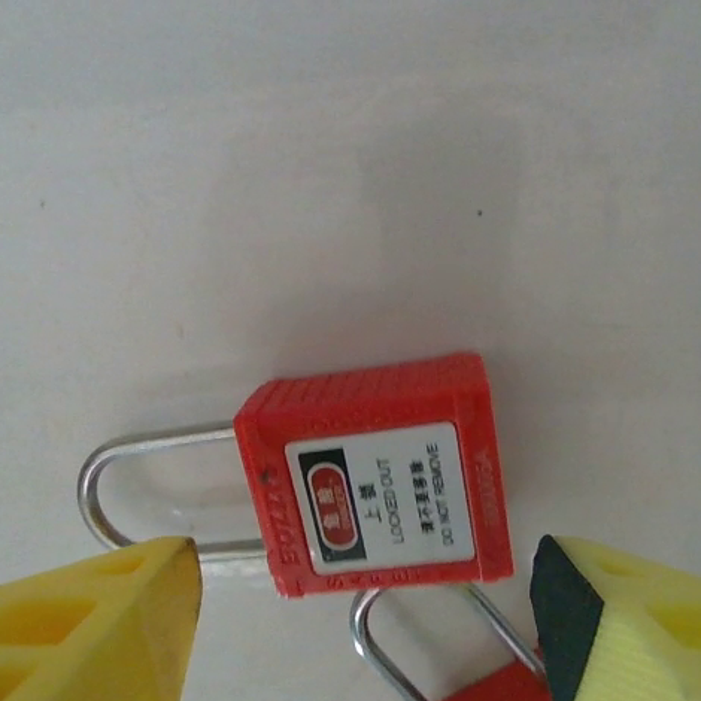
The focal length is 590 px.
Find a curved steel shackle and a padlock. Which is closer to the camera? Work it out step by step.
Curved steel shackle: pixel (140, 445), depth: about 12.9 cm
Padlock: pixel (375, 482), depth: about 10.3 cm
Depths: 10.3 < 12.9
Answer: padlock
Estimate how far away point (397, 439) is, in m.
0.101
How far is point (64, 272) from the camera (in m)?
0.120
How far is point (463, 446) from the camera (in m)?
0.100
